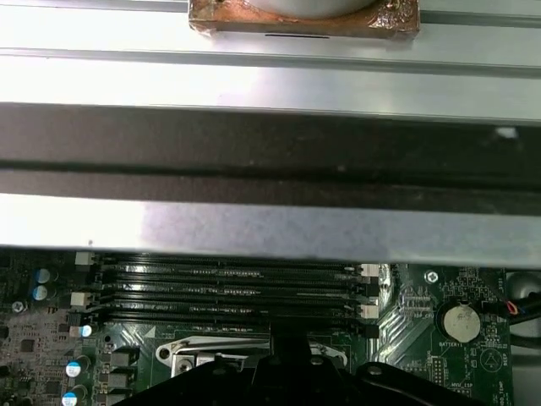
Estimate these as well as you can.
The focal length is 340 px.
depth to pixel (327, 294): 18 cm
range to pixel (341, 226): 4 cm
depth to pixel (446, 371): 18 cm
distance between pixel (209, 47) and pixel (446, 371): 25 cm
